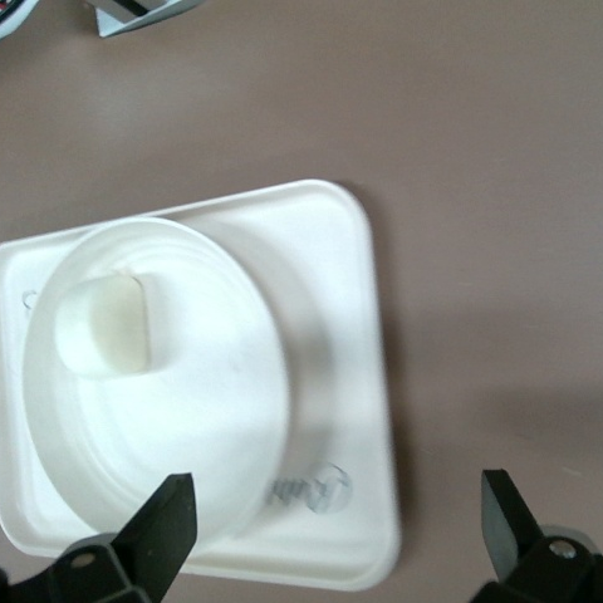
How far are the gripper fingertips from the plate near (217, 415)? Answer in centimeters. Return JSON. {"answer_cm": 14.5}
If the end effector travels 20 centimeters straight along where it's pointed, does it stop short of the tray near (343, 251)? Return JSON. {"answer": false}
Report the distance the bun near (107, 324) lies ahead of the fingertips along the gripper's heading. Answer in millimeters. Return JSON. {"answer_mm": 125}
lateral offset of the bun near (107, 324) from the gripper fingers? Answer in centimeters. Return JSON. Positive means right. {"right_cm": -14.2}
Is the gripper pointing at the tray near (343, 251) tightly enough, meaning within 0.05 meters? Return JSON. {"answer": false}
